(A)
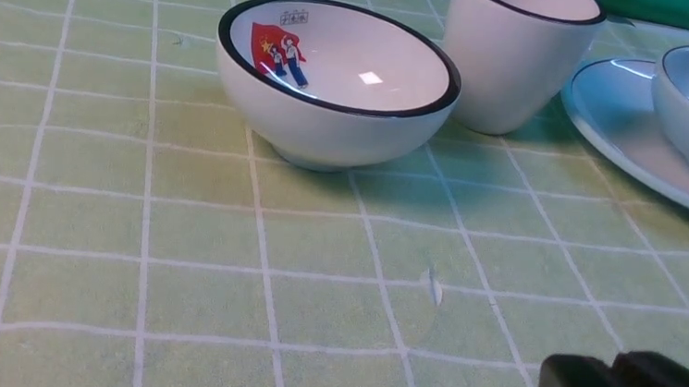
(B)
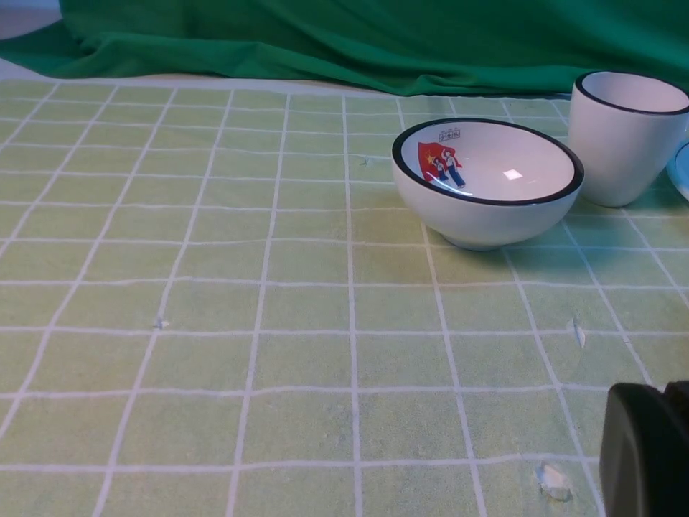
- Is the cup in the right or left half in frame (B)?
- right
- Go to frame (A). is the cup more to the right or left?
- right
